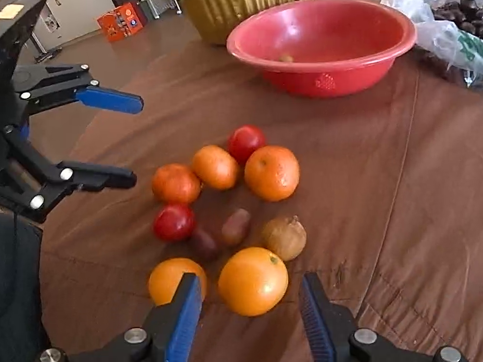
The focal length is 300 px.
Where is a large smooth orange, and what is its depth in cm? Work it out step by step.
Location: (254, 279)
Edge pixels: (228, 306), (278, 256)
Size in pixels = √((278 − 228)² + (306 − 256)²) = 71 px
Physical size ≈ 3.8 cm
Distance from the camera = focal length × physical size / size in pixels = 300 × 3.8 / 71 = 16.1 cm
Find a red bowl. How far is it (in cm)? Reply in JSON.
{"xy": [324, 46], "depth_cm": 31.7}
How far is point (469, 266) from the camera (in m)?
0.143
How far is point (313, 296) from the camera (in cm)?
10.3
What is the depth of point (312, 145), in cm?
23.4
